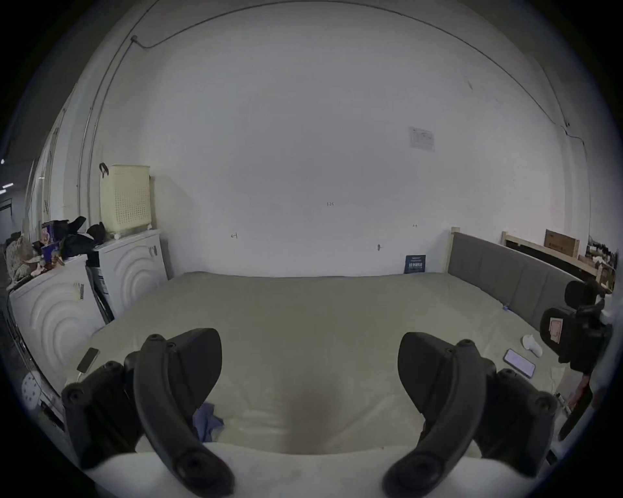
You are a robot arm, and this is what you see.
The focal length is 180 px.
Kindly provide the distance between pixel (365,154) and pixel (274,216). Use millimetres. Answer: ~710 mm.
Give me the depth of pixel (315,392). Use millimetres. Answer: ~389 mm.
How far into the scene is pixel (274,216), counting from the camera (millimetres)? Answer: ~1143 mm.
